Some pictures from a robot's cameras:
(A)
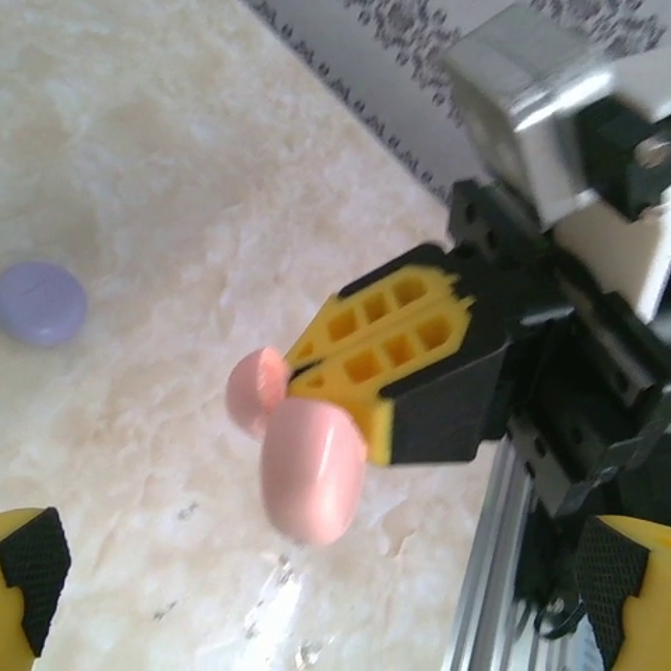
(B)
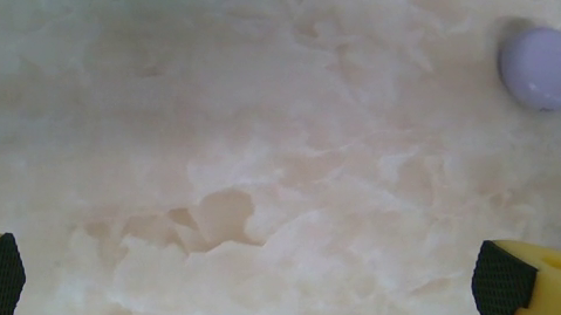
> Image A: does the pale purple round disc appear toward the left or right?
left
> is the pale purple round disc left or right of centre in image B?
right
